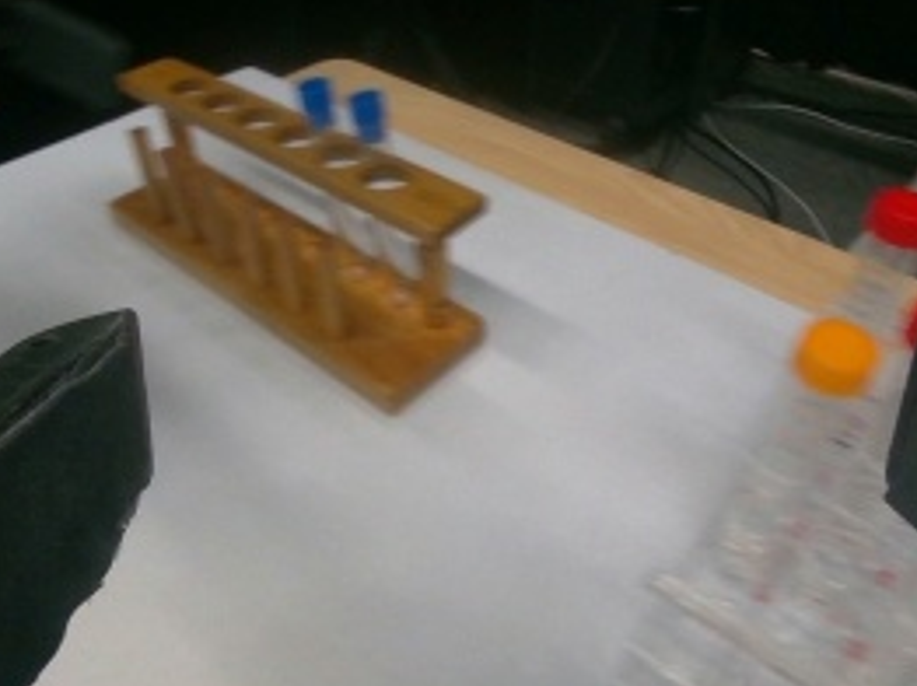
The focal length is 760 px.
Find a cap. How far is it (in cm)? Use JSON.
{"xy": [834, 358], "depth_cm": 20.1}
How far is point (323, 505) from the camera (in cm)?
31.0
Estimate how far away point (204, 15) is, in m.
1.263
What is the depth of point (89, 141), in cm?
55.0
